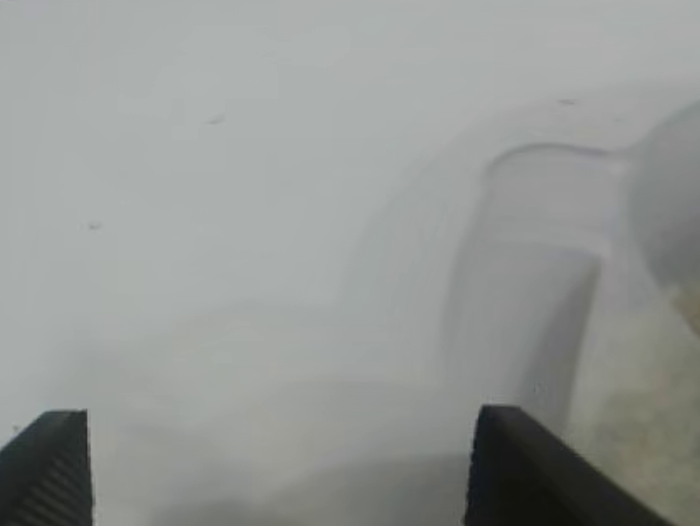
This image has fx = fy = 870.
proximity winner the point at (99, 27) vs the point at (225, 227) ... the point at (225, 227)
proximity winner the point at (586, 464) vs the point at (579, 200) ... the point at (586, 464)
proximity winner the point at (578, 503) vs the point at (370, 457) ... the point at (578, 503)
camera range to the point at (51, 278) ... 207 mm
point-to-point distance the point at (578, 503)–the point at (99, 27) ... 250 mm
